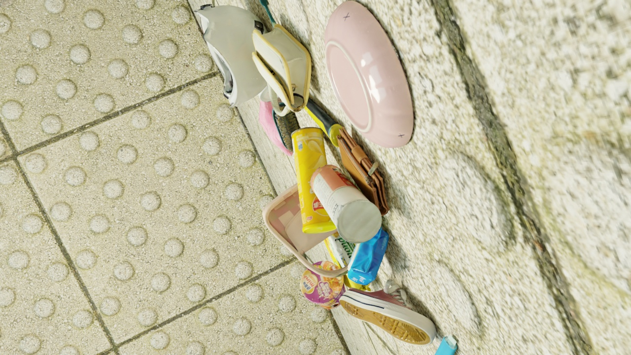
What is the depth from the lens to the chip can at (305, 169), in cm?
93.6
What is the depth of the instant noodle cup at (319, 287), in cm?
116.7
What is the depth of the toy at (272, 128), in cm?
134.1
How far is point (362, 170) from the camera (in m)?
0.734
